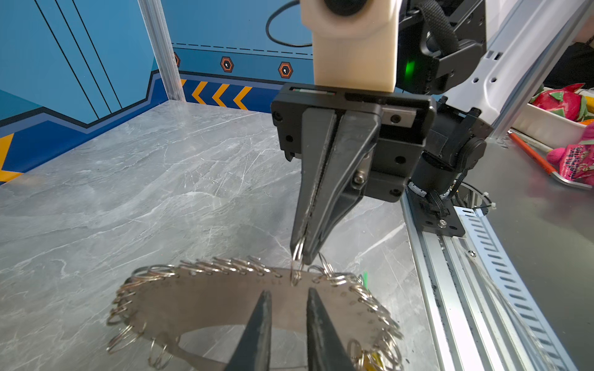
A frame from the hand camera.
Please report the distance between the lens and the surface at 394,198. Round it.
6 inches

The surface at 200,206 is how far from the camera? Round it.
14 inches

Out of the surface at 190,342 and the surface at 511,247, which one is the farther away?
The surface at 511,247

Find the depth of the surface at 155,94. Round it.
28 inches

Which of the surface at 329,334 and the surface at 511,61 is at the greater distance from the camera?
The surface at 511,61

